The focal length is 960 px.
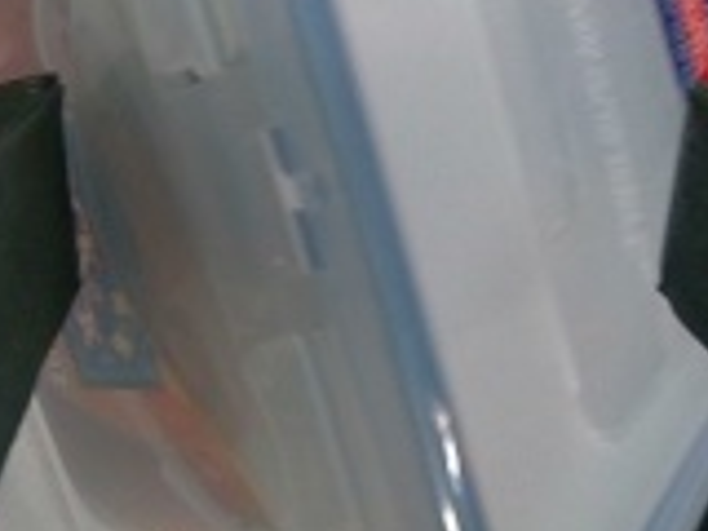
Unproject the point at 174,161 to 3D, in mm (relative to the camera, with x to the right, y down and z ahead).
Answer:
(-16, -10, 86)

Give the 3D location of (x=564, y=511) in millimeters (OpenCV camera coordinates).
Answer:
(21, 24, 101)

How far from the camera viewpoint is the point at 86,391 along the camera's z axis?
11.7 centimetres

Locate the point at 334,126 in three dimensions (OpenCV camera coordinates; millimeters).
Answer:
(-2, -11, 77)

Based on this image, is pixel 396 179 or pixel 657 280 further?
pixel 657 280

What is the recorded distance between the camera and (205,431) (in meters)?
0.102

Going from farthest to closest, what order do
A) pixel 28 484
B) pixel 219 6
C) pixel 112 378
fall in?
1. pixel 28 484
2. pixel 112 378
3. pixel 219 6

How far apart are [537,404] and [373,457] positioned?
0.070 ft

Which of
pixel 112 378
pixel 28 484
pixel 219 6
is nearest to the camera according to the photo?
pixel 219 6

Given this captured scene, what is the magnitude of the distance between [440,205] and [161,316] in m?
0.029

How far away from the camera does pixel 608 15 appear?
4.73 inches

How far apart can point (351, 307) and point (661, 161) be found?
0.202 feet

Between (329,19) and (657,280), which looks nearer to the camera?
(329,19)

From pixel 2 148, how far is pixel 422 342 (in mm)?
39

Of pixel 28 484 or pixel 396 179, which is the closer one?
pixel 396 179

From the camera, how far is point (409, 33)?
0.085 m

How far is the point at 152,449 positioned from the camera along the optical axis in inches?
4.42

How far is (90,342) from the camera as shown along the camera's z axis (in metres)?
0.106

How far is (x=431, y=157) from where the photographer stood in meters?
0.086

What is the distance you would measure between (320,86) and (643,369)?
0.053 m

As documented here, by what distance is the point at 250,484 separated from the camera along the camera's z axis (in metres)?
0.099

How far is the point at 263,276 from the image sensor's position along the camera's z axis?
84 millimetres
